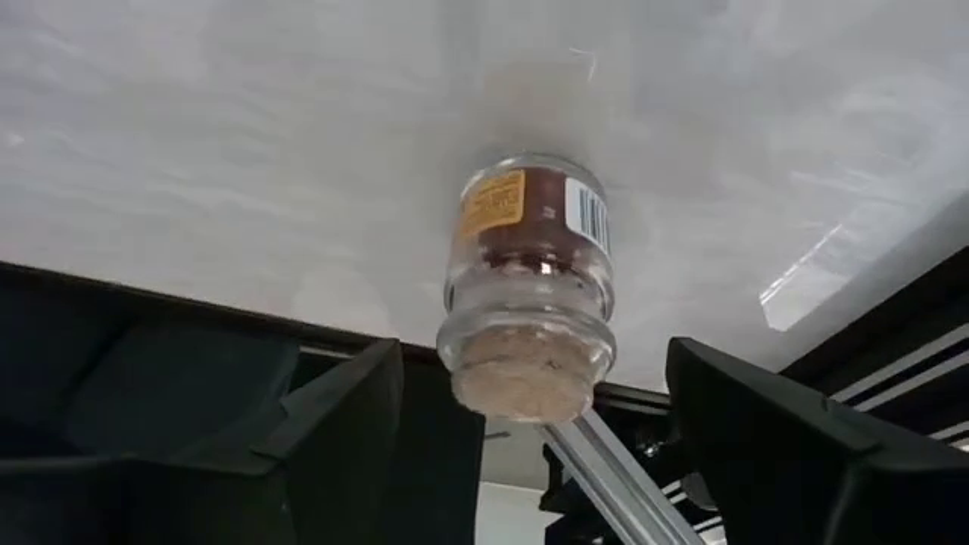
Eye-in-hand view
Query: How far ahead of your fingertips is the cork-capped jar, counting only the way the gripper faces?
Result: About 0.4 inches
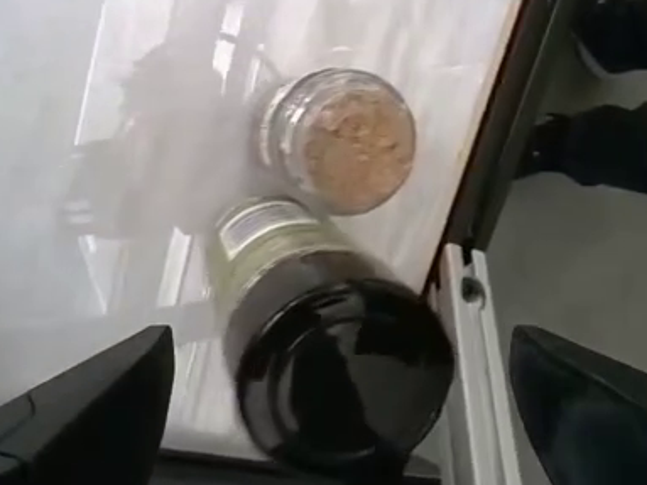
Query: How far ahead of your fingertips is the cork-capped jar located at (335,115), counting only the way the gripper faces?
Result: About 1.8 inches
